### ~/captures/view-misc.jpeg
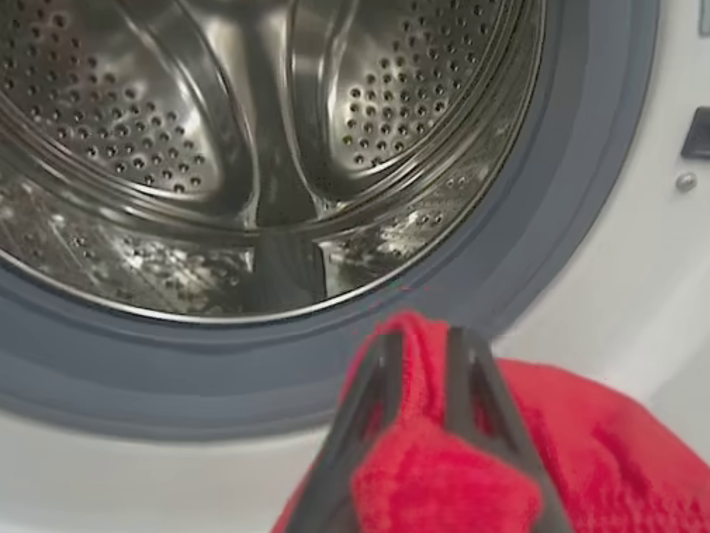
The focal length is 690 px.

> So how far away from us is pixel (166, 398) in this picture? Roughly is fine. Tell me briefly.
It's about 309 millimeters away.
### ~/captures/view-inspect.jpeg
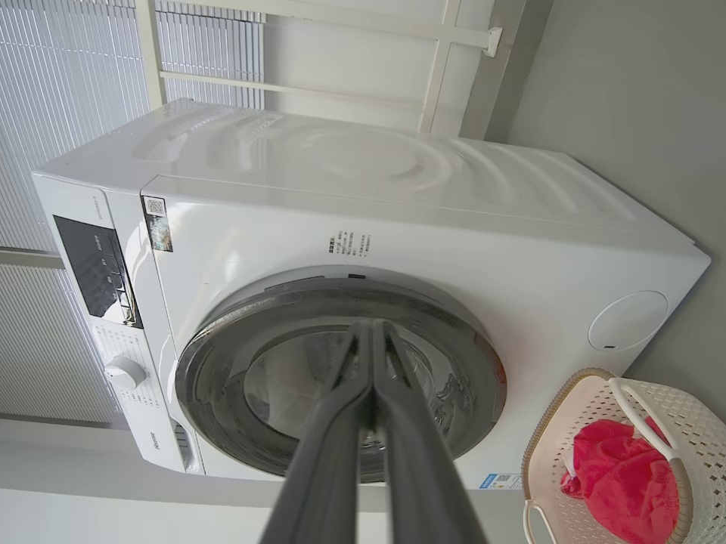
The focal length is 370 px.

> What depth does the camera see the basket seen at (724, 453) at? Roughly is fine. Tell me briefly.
Around 330 millimeters.
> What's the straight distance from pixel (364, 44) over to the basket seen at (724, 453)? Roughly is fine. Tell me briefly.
I get 1113 millimeters.
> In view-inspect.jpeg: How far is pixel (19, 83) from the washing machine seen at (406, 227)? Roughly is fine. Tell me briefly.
About 1275 millimeters, straight-line.
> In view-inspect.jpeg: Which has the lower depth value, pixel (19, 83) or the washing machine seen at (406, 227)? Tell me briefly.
The washing machine seen at (406, 227) is nearer.
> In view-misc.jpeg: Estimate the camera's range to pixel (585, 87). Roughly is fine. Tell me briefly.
The camera is 245 millimeters from pixel (585, 87).
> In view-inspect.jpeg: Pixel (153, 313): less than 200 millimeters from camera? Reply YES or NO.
NO.
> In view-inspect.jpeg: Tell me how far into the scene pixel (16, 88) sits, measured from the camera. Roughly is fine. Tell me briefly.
993 millimeters.
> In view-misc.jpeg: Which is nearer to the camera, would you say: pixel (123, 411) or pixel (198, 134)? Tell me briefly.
Pixel (123, 411) is nearer the lens.
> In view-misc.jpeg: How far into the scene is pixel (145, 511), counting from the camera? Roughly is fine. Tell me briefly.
The depth is 339 millimeters.
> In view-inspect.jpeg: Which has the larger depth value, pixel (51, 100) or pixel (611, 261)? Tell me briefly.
Pixel (51, 100), it's more distant.
